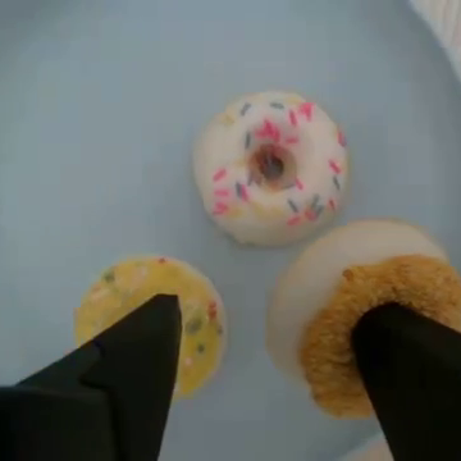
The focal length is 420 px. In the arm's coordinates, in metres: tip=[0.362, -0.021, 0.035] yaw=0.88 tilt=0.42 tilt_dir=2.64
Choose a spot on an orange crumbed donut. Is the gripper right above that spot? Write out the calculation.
Orange crumbed donut: at (328, 365)
Spot straight below the gripper: (264, 303)
Offset right in the image ≈ 0.014 m
Offset up in the image ≈ -0.012 m
Image right, in the arm's axes = (cos(yaw), sin(yaw)) = (cos(0.88), sin(0.88)) = (0.637, 0.771)
Image up, in the arm's axes = (-sin(yaw), cos(yaw)) = (-0.771, 0.637)
Move = offset right * image right + offset up * image up = 0.014 * (0.637, 0.771) + (-0.012) * (-0.771, 0.637) = (0.018, 0.003) m
Goal = tip + move = (0.362, -0.021) + (0.018, 0.003) = (0.380, -0.018) m
Distance to move = sqrt(0.018^2 + 0.003^2) = 0.018 m
Lined up (within 0.02 m)? 0.018 < 0.02, so yes
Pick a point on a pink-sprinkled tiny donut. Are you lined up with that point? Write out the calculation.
Pink-sprinkled tiny donut: at (270, 167)
Spot straight below the gripper: (264, 303)
Offset right in the image ≈ 0.002 m
Offset up in the image ≈ 0.040 m
Image right, in the arm's axes = (cos(yaw), sin(yaw)) = (cos(0.88), sin(0.88)) = (0.637, 0.771)
Image up, in the arm's axes = (-sin(yaw), cos(yaw)) = (-0.771, 0.637)
Move = offset right * image right + offset up * image up = 0.002 * (0.637, 0.771) + 0.040 * (-0.771, 0.637) = (-0.030, 0.027) m
Goal = tip + move = (0.362, -0.021) + (-0.030, 0.027) = (0.332, 0.006) m
Distance to move = sqrt((-0.030)^2 + 0.027^2) = 0.040 m
Lined up (within 0.02 m)? 0.040 >= 0.02, so no
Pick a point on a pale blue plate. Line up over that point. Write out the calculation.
Pale blue plate: at (33, 167)
Spot straight below the gripper: (264, 303)
Offset right in the image ≈ -0.080 m
Offset up in the image ≈ 0.044 m
Image right, in the arm's axes = (cos(yaw), sin(yaw)) = (cos(0.88), sin(0.88)) = (0.637, 0.771)
Image up, in the arm's axes = (-sin(yaw), cos(yaw)) = (-0.771, 0.637)
Move = offset right * image right + offset up * image up = -0.080 * (0.637, 0.771) + 0.044 * (-0.771, 0.637) = (-0.085, -0.034) m
Goal = tip + move = (0.362, -0.021) + (-0.085, -0.034) = (0.277, -0.055) m
Distance to move = sqrt((-0.085)^2 + (-0.034)^2) = 0.092 m
Already lined up (within 0.02 m)? 0.092 >= 0.02, so no
